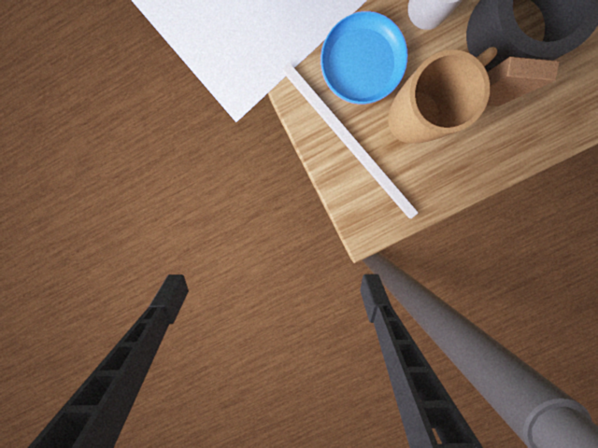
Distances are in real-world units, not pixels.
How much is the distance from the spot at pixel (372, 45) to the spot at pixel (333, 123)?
roughly 100 millimeters
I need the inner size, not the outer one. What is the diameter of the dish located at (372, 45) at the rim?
roughly 94 millimeters
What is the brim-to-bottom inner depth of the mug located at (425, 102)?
roughly 70 millimeters
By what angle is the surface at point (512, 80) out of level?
roughly 88 degrees
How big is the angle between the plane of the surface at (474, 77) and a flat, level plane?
roughly 90 degrees
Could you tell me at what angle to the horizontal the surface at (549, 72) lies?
roughly 0 degrees
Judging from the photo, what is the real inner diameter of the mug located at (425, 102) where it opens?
roughly 63 millimeters
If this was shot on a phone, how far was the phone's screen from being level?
roughly 7 degrees
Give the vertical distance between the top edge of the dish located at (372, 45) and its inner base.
roughly 12 millimeters
